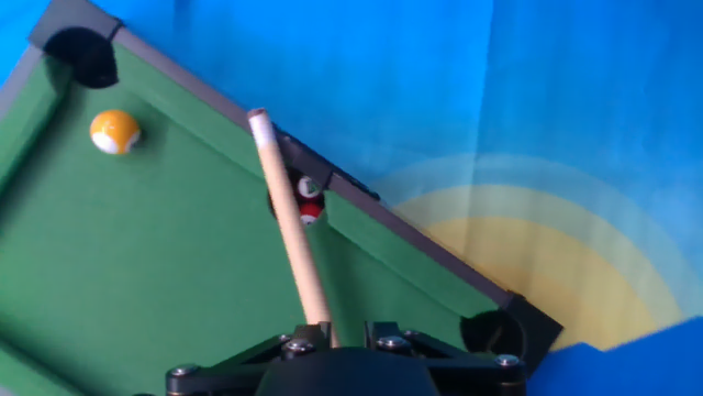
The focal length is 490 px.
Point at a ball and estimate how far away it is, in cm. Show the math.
Location: (115, 132)
Edge pixels: (115, 110), (115, 154)
Apparent size = 154 − 110 = 44 px
True size ≈ 2.4 cm
Distance = focal length × true size / apparent size = 490 × 2.4 / 44 = 26.7 cm
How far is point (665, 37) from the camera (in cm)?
34.2
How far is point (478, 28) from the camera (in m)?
0.34
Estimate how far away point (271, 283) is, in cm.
29.6
